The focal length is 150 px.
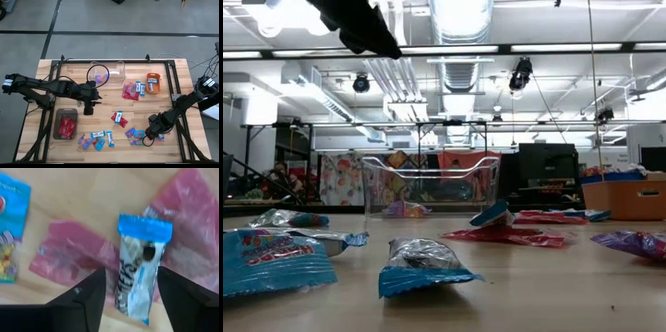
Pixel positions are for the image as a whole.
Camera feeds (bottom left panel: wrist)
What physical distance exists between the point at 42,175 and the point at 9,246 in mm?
60

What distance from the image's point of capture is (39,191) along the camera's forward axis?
0.097 metres

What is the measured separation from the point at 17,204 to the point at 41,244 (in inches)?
1.31

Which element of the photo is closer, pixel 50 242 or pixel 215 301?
pixel 215 301

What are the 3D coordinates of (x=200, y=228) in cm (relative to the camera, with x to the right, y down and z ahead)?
(6.3, -1.5, 9.6)

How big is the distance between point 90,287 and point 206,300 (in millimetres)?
51

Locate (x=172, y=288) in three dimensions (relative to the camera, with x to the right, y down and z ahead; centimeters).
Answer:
(3.5, 2.2, 8.1)

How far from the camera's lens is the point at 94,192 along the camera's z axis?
0.094 m

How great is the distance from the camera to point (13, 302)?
0.168 metres

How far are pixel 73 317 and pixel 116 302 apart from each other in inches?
2.89

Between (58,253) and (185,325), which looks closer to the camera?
(185,325)

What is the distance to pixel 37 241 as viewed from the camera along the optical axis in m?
0.119

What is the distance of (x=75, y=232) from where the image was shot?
0.110 meters

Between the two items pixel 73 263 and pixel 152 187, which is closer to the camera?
pixel 152 187

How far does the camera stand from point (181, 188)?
8.5 centimetres

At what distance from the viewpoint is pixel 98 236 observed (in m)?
0.110

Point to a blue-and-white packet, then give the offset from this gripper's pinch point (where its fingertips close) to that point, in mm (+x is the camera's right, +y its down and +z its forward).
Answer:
[142, 254], offset (1, -15, -18)

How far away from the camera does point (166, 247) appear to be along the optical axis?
0.354 feet
